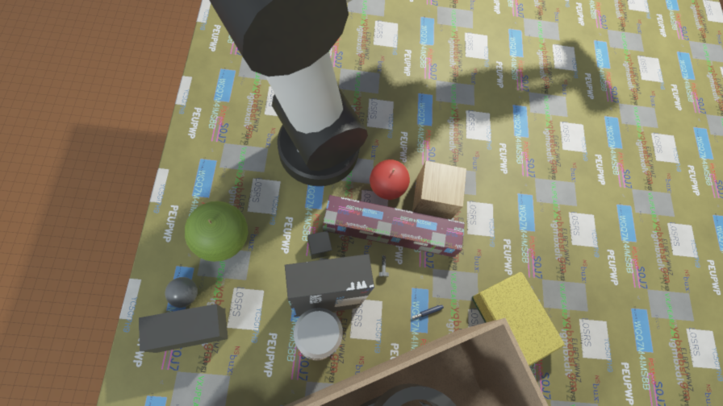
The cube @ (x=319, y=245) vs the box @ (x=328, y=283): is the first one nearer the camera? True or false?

false

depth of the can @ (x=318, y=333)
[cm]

Looks like 47.9cm.

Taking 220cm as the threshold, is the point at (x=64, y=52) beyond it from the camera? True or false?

false

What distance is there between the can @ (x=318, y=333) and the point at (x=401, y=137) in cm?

36.8cm or so.

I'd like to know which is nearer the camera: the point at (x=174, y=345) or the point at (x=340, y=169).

The point at (x=174, y=345) is closer to the camera.

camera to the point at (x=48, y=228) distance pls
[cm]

Looks like 143.3cm.

